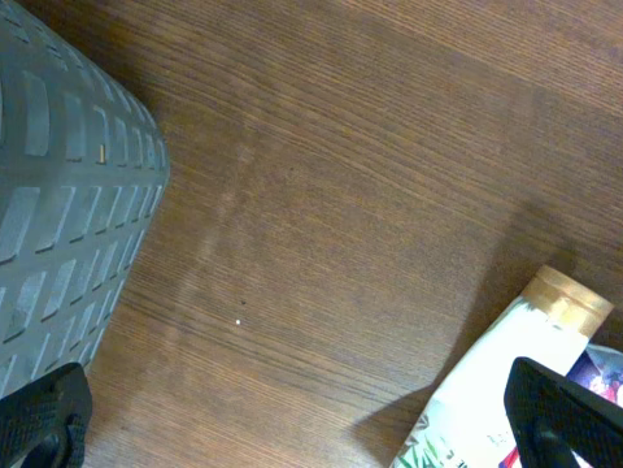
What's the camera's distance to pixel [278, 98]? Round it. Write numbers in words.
Thirty centimetres
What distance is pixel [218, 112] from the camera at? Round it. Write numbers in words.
Thirty centimetres
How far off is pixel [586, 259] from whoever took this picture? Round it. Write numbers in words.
Thirty-one centimetres
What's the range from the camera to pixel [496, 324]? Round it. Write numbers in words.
Thirty centimetres
